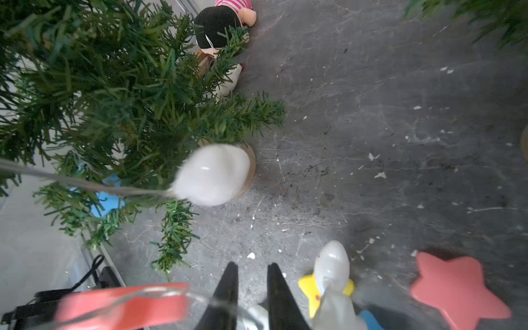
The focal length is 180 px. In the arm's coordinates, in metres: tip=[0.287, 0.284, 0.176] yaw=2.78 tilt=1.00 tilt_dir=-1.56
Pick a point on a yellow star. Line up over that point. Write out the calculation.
Yellow star: pixel (307, 282)
Spot straight below the gripper: (316, 265)
Offset right in the picture ≈ -0.017 m
Offset up in the picture ≈ -0.017 m
Picture right, in the arm's axes = (cos(yaw), sin(yaw)) = (cos(2.78), sin(2.78)) = (-0.935, 0.354)
Picture up, in the arm's axes = (-sin(yaw), cos(yaw)) = (-0.354, -0.935)
Move = offset right × picture right + offset up × picture up = -0.017 × (-0.935, 0.354) + (-0.017) × (-0.354, -0.935) = (0.022, 0.010) m
Goal = tip + move = (0.287, 0.284) + (0.022, 0.010) = (0.309, 0.294) m
Distance to move = √(0.022² + 0.010²) = 0.024 m
Lined up before moving (within 0.02 m)? 0.024 ≥ 0.02, so no
